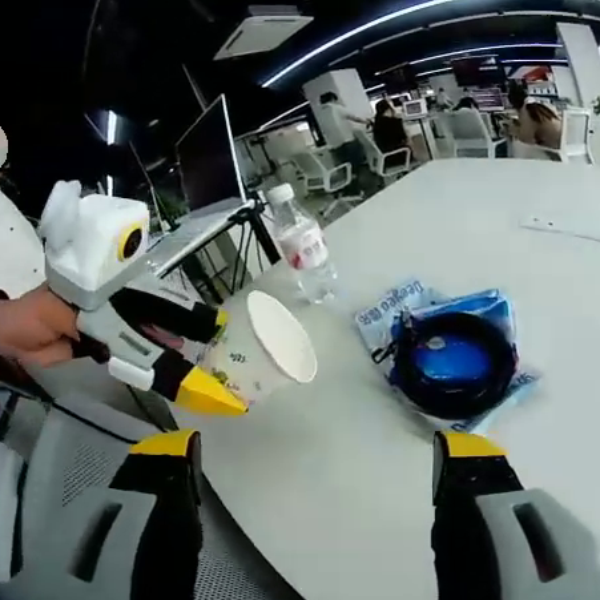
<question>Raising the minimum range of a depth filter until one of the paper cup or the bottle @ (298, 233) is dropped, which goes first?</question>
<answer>the paper cup</answer>
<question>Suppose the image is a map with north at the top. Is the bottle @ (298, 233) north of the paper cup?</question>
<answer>yes</answer>
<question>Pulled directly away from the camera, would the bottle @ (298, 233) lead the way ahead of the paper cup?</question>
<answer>yes</answer>
